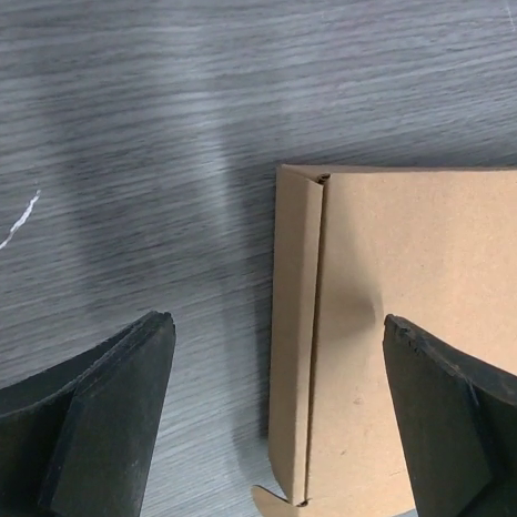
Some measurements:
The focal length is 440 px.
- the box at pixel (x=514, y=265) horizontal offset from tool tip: 10 centimeters right
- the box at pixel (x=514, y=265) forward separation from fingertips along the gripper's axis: 3 centimeters
